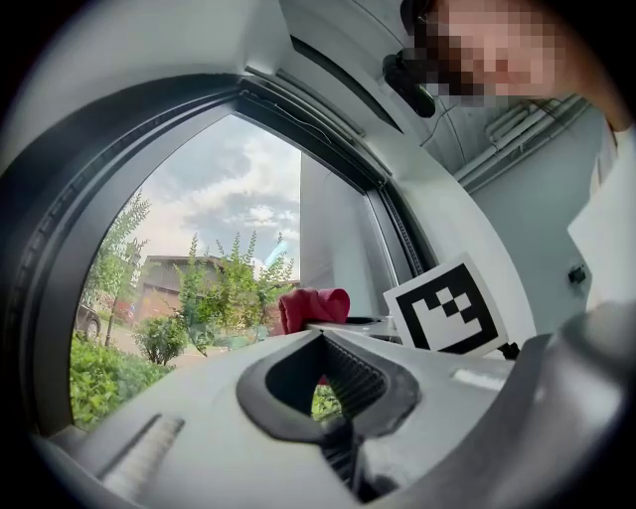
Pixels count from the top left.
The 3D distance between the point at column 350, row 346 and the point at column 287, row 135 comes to 24.4 in.
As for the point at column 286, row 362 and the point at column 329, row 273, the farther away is the point at column 329, row 273.
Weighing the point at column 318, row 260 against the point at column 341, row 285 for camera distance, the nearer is the point at column 341, row 285.
